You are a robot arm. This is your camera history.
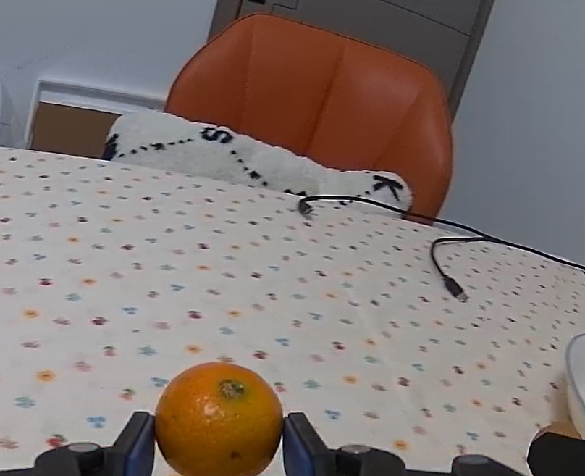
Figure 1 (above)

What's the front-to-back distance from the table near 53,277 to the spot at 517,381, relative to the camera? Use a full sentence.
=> Taking the table near 53,277 as the reference, the spot at 517,381 is farther away by 2.3 in.
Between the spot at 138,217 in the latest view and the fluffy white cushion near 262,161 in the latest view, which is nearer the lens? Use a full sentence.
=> The fluffy white cushion near 262,161 in the latest view and the spot at 138,217 in the latest view differ in depth, and the closer of them is the spot at 138,217 in the latest view.
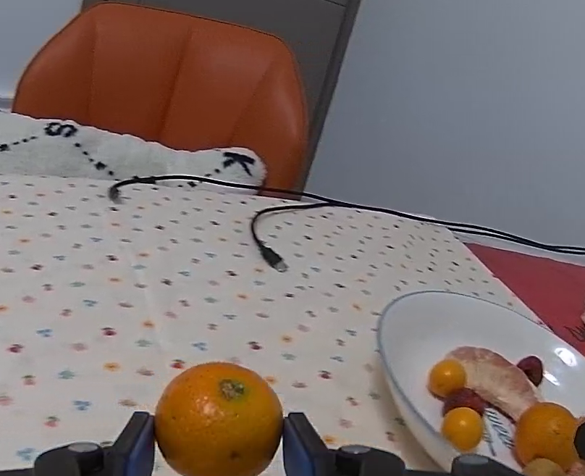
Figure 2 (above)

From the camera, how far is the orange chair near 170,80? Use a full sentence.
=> The distance between the lens and the orange chair near 170,80 is 34.4 in.
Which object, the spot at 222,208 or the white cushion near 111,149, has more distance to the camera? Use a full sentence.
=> Ranking the spot at 222,208 and the white cushion near 111,149 by depth, the farther comes out as the white cushion near 111,149.
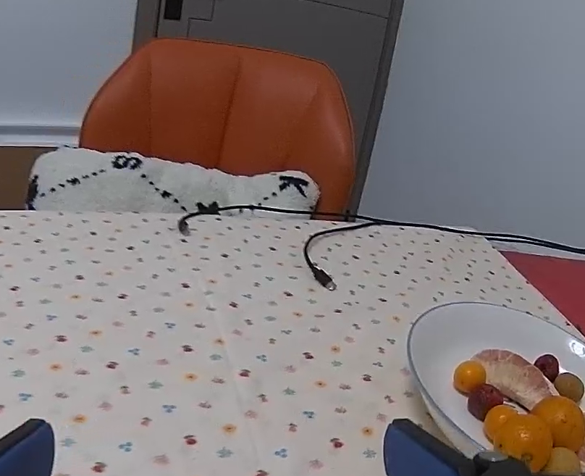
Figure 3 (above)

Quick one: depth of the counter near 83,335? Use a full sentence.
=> The estimated depth of the counter near 83,335 from the camera is 13.9 in.
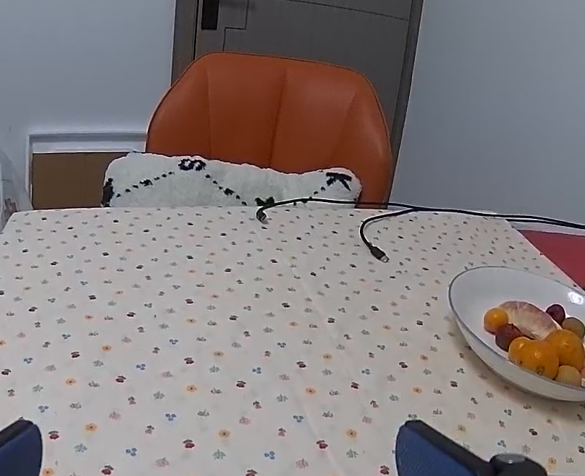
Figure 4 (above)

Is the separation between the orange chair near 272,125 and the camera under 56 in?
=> yep
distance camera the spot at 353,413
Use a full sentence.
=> Relative to the camera, the spot at 353,413 sits at a depth of 14.9 in.
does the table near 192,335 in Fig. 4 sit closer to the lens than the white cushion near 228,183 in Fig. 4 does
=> yep
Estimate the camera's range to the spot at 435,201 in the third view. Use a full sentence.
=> The spot at 435,201 in the third view is at a depth of 63.4 in.
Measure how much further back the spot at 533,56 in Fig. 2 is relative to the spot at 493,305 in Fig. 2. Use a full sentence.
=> The range offset of the spot at 533,56 in Fig. 2 beyond the spot at 493,305 in Fig. 2 is 28.0 in.
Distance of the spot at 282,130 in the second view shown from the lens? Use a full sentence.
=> From where the picture was taken, the spot at 282,130 in the second view shown is about 32.7 in away.
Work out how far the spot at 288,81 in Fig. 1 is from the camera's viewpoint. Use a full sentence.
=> The spot at 288,81 in Fig. 1 sits 35.6 in from the camera.
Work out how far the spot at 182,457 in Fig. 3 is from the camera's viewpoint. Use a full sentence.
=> Looking through the camera, the spot at 182,457 in Fig. 3 is about 10.8 in away.
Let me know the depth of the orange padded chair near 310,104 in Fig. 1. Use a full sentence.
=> The orange padded chair near 310,104 in Fig. 1 has a depth from the camera of 36.2 in.
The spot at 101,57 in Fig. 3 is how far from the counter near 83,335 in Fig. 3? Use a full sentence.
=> Measured in 3D, the distance from the counter near 83,335 in Fig. 3 to the spot at 101,57 in Fig. 3 is 56.9 in.
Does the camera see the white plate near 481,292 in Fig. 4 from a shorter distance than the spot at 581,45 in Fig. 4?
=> yep
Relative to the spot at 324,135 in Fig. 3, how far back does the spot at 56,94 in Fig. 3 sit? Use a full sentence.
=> Measured from the camera, the spot at 56,94 in Fig. 3 sits behind the spot at 324,135 in Fig. 3 by 26.1 in.
